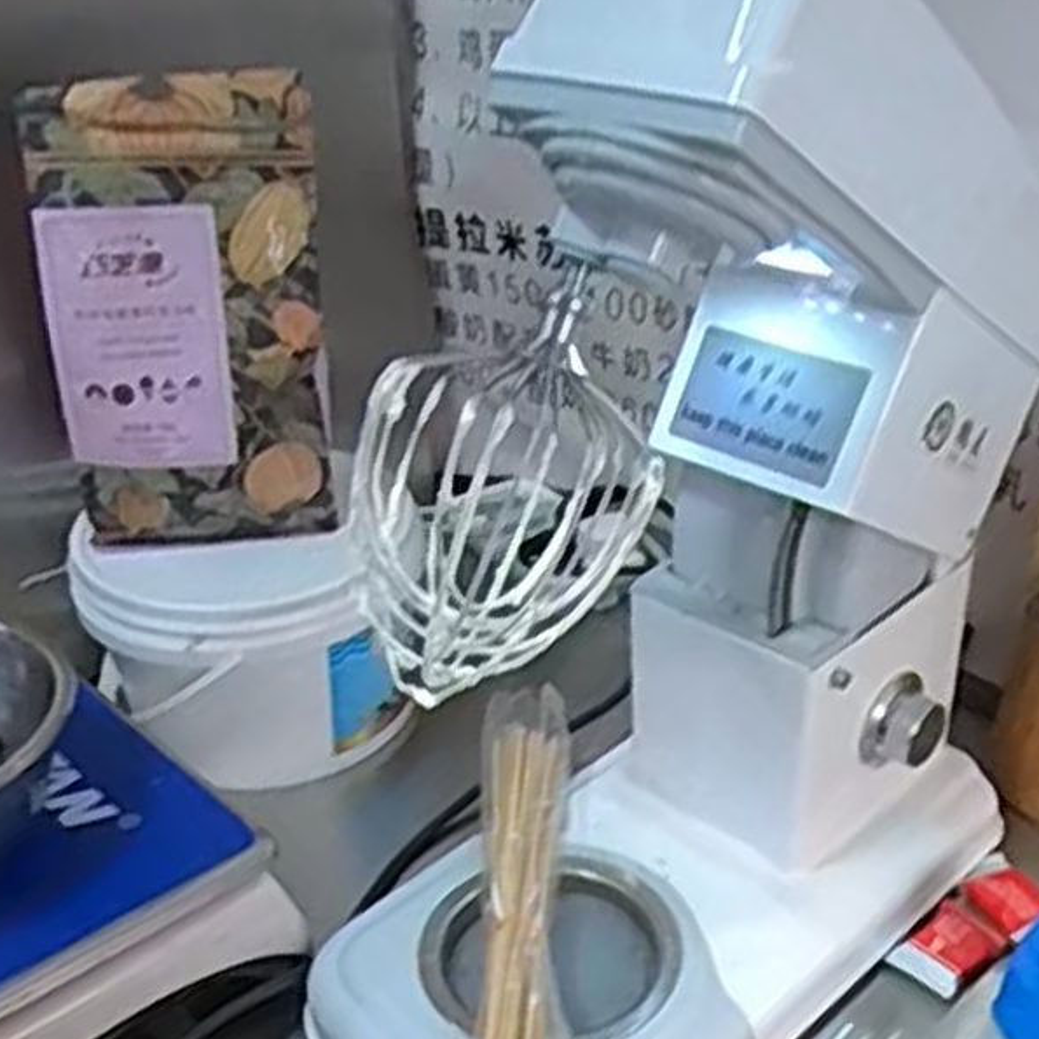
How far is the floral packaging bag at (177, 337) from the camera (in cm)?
82.0
